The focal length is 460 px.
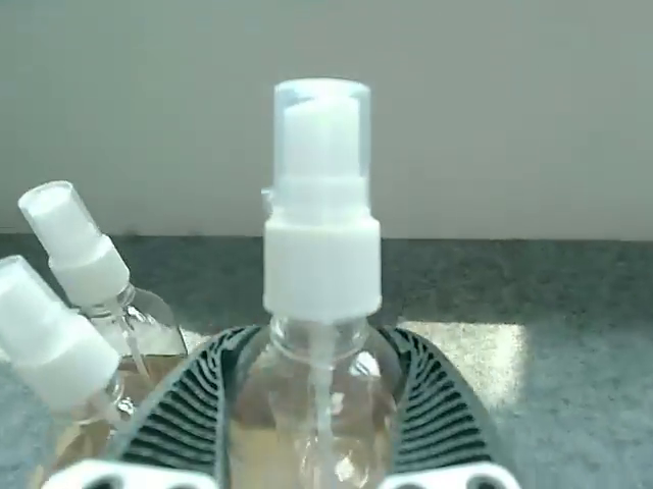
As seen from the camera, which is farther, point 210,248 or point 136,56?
point 210,248

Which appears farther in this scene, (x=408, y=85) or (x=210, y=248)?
(x=210, y=248)

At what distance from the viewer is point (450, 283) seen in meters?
0.332

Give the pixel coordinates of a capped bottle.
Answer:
(320, 255)

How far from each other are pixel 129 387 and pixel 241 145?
23.9 centimetres

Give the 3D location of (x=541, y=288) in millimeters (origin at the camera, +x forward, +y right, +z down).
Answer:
(319, 141, 30)

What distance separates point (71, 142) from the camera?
0.376 meters

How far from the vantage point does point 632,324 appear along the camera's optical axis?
11.25 inches

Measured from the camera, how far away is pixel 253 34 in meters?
0.310

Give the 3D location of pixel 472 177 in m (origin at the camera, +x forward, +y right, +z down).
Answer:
(0.347, 0.102, -0.051)

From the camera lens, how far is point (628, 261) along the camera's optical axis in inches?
13.29

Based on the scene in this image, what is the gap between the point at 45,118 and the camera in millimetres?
367

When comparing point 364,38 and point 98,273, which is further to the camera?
point 364,38

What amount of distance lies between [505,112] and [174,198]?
0.886 ft

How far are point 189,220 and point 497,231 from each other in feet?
0.857

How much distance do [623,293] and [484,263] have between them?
92 millimetres

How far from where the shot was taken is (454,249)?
14.42 inches

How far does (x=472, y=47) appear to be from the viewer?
29.7 centimetres
